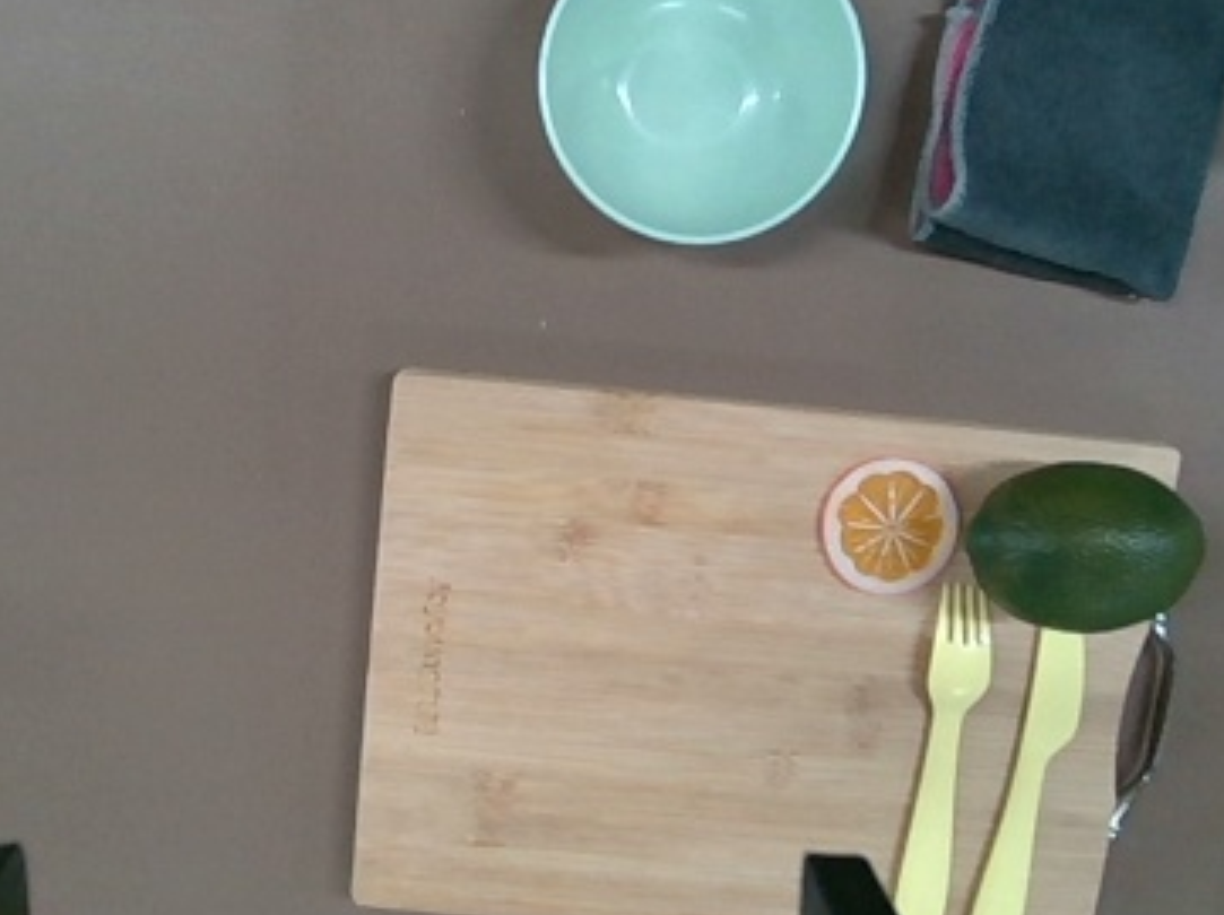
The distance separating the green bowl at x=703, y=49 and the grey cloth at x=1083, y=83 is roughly 5.9in.
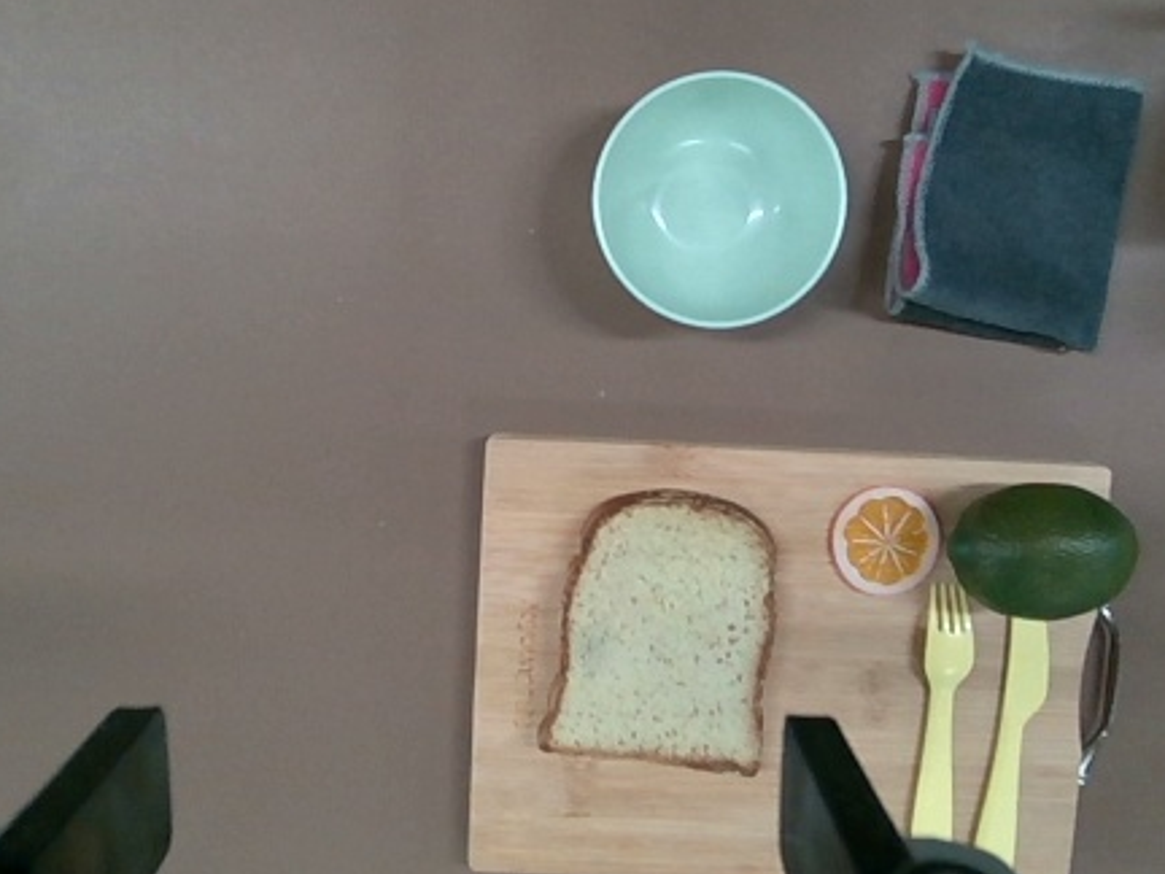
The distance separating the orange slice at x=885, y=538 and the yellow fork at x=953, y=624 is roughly 2.3in.
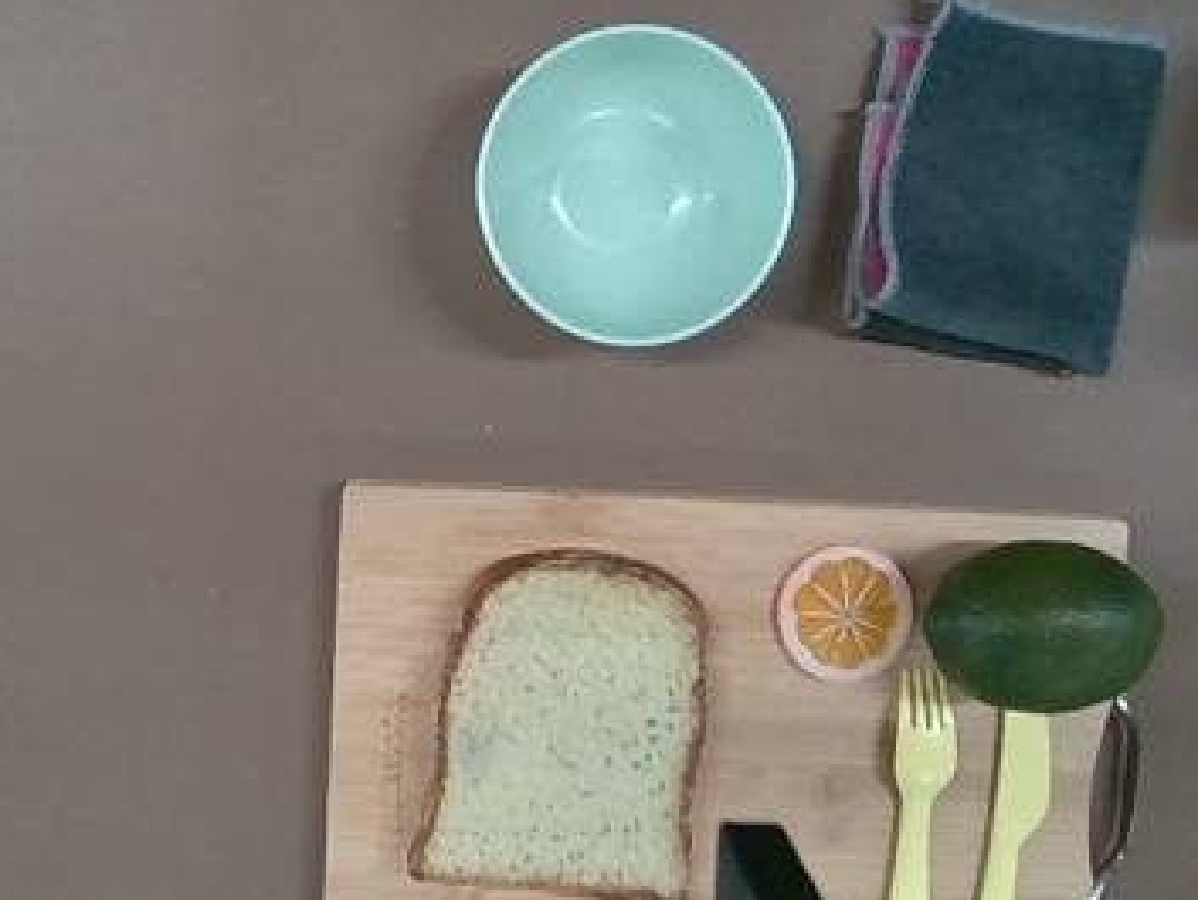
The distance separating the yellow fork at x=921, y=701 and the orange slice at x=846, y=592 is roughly 2.2in.
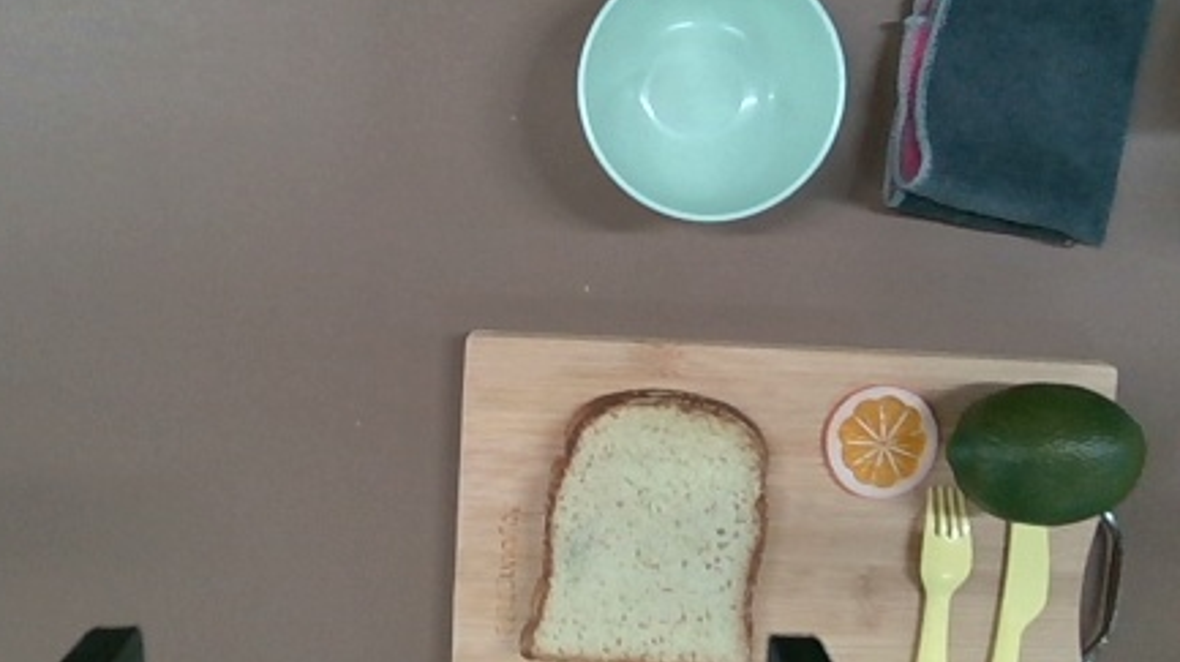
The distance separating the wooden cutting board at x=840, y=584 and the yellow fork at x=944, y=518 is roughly 2.4in.
